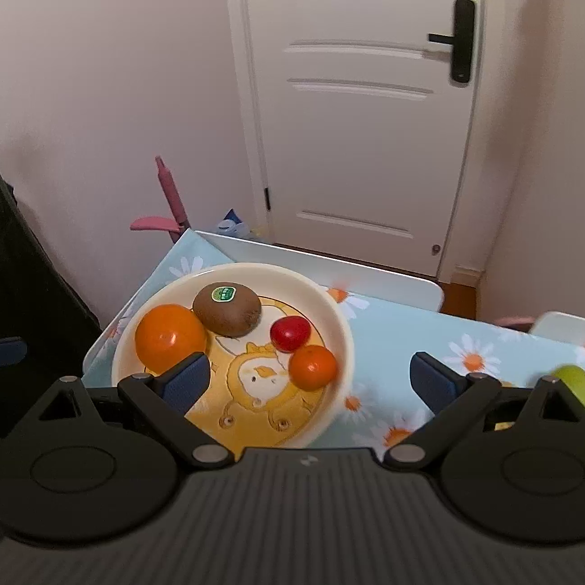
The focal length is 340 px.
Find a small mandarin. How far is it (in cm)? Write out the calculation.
Location: (313, 367)
Edges: (290, 378), (334, 356)
Size in pixels = √((334 − 290)² + (378 − 356)²) = 49 px
Actual size ≈ 3.7 cm
Depth = focal length × actual size / size in pixels = 340 × 3.7 / 49 = 25.7 cm
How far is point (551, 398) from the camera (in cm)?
7.1
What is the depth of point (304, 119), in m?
1.103
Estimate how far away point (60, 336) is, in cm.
45.2
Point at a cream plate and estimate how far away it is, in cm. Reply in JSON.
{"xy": [344, 333], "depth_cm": 26.0}
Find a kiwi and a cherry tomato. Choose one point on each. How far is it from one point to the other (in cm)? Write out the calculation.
Kiwi: at (227, 311), depth ≈ 27.5 cm
Cherry tomato: at (290, 333), depth ≈ 26.9 cm
Gap in the image plane ≈ 5.5 cm
Depth gap = 27.5 − 26.9 = 0.6 cm
Total distance = √(gap in the image plane² + depth gap²) = √(5.5² + 0.6²) = 5.5 cm
